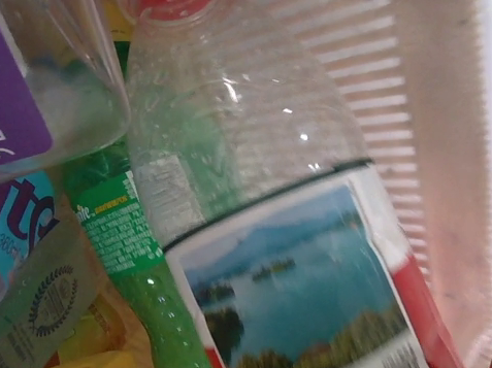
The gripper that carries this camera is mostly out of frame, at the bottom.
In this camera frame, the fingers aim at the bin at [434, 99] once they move up.
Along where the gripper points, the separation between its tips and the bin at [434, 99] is 1.7 inches.
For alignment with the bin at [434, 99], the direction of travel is right.
